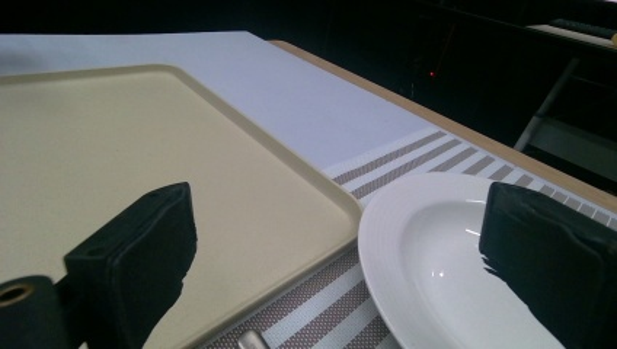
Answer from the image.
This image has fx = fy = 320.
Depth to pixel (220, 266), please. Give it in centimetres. 20.2
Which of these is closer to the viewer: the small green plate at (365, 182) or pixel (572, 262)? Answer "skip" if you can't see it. skip
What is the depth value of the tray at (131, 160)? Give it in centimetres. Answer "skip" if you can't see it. 27.6
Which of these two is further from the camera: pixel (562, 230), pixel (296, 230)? pixel (296, 230)
